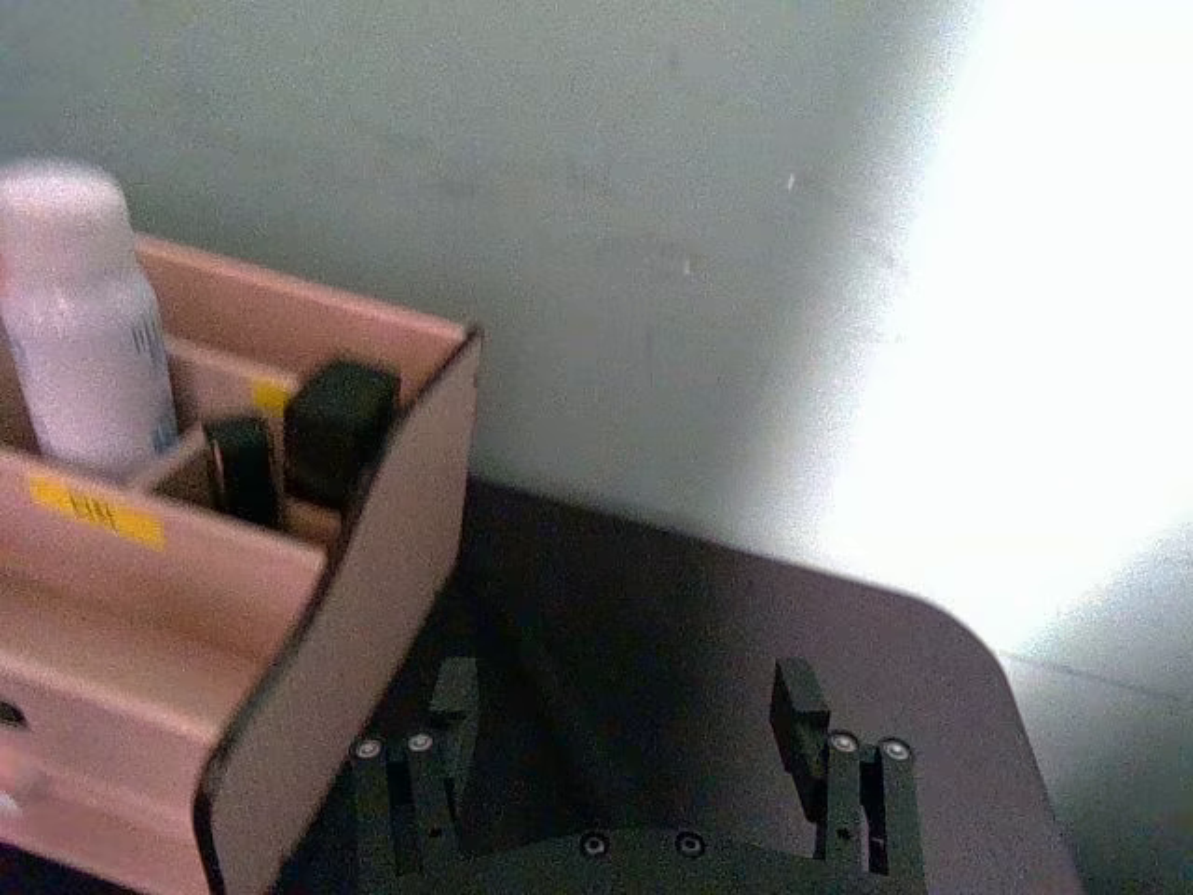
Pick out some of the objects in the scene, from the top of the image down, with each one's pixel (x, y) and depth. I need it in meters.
1. white bottle: [81, 317]; 0.229 m
2. black plastic object: [338, 422]; 0.230 m
3. black plastic object: [241, 463]; 0.251 m

